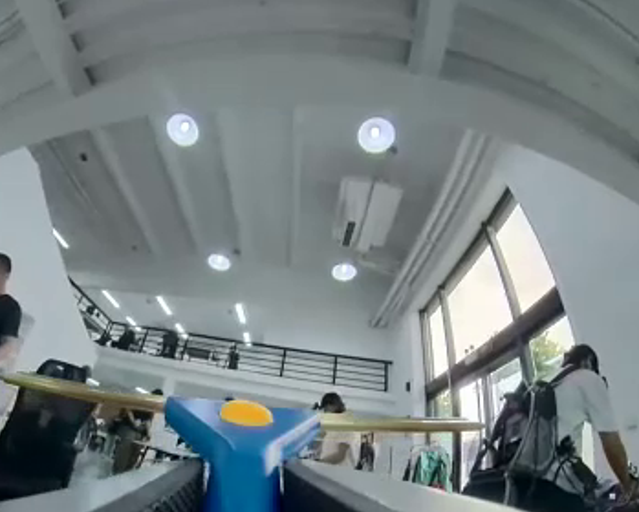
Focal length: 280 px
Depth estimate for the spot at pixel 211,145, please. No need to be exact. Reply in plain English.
That's 5.2 m.
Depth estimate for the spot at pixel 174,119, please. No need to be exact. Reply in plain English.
That's 3.9 m.
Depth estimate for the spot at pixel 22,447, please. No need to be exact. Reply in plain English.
That's 0.7 m.
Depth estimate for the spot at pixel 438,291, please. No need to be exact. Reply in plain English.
That's 5.7 m.
